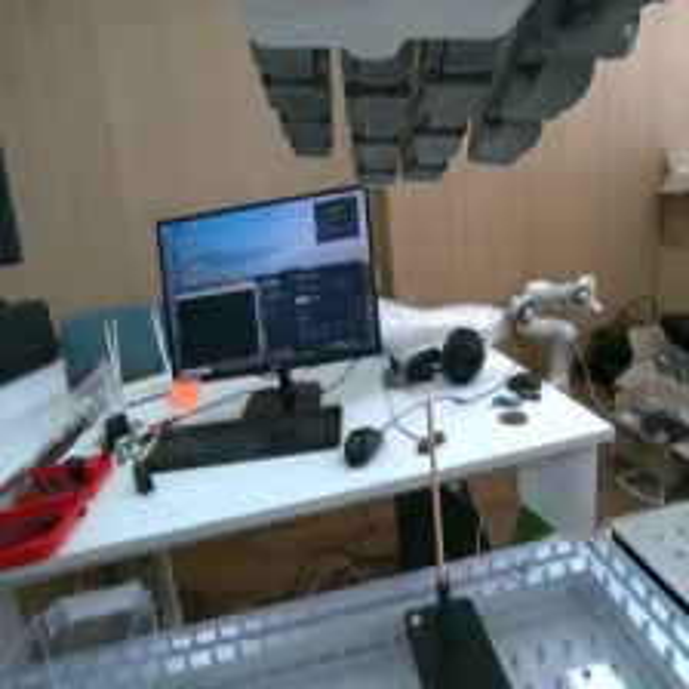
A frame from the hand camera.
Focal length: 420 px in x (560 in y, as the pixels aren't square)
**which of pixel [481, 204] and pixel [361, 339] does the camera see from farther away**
Pixel [481, 204].

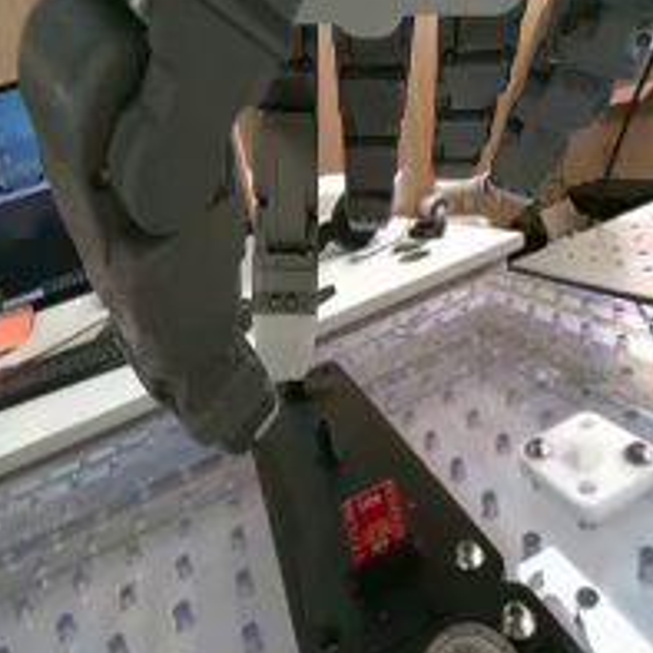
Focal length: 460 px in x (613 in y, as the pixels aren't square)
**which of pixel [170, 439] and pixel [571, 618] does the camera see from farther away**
Pixel [170, 439].

